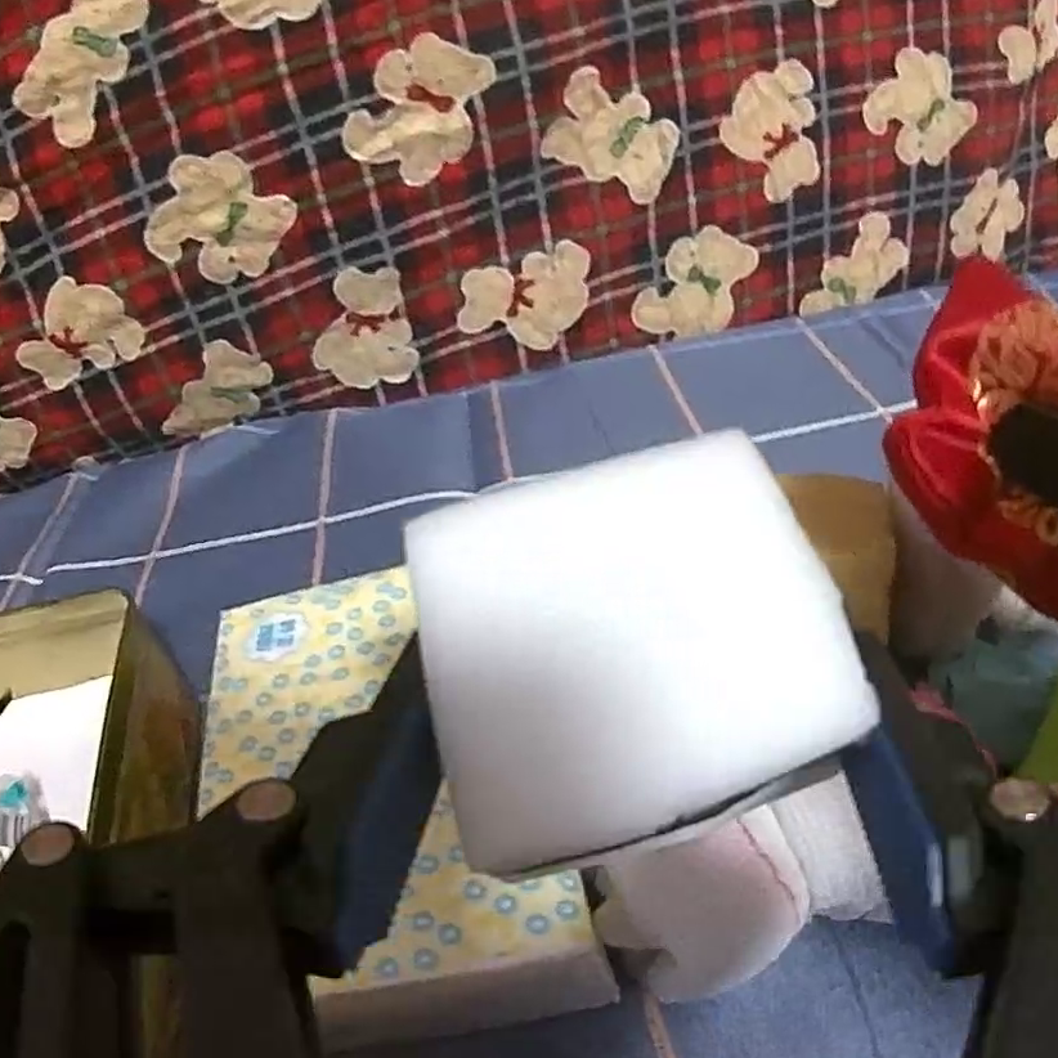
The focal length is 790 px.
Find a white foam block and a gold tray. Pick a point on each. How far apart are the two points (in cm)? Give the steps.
White foam block: at (640, 650), depth ≈ 9.8 cm
Gold tray: at (32, 650), depth ≈ 22.3 cm
Offset in the image plane ≈ 23.4 cm
Depth offset = 22.3 − 9.8 = 12.5 cm
Distance = √(offset in the image plane² + depth offset²) = √(23.4² + 12.5²) = 26.5 cm
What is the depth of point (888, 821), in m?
0.084
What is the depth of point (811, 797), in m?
0.158
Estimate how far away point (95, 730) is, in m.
0.220
